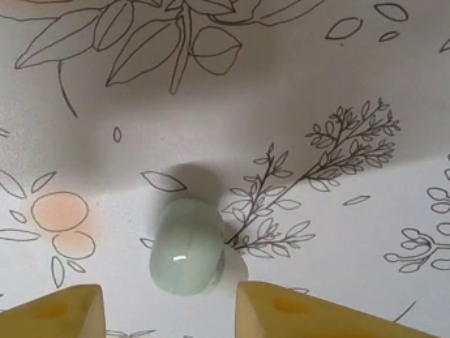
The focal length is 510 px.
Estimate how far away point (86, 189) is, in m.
0.11
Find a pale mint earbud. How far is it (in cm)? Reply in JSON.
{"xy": [188, 248], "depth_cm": 10.1}
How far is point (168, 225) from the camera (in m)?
0.11
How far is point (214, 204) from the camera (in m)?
0.11
